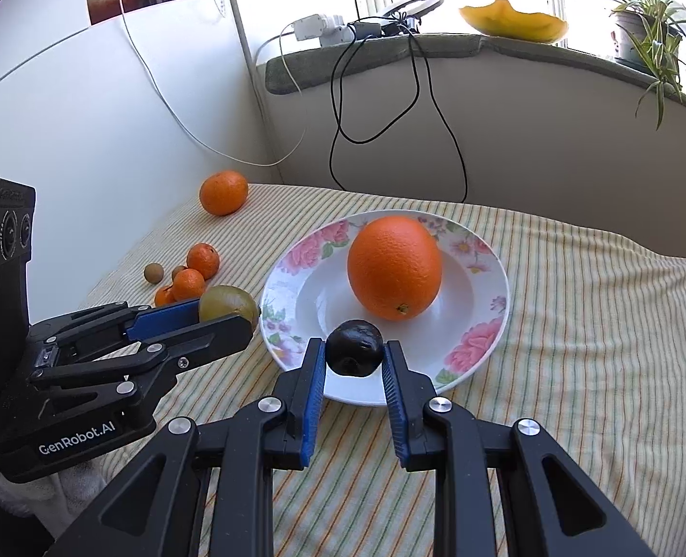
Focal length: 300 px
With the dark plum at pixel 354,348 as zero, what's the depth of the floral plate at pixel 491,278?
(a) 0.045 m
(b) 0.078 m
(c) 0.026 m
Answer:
b
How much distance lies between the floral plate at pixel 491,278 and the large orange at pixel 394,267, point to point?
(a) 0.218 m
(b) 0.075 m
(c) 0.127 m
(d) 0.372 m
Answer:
b
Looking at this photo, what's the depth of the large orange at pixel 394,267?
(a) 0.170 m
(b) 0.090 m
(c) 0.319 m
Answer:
a
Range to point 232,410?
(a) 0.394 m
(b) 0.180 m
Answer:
b
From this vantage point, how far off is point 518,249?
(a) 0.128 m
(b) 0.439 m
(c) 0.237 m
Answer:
c
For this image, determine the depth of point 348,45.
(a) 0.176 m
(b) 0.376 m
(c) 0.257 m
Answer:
b
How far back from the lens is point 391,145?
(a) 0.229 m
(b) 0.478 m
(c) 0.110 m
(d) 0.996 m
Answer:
b
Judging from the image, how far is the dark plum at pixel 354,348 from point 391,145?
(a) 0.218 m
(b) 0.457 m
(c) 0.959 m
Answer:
b
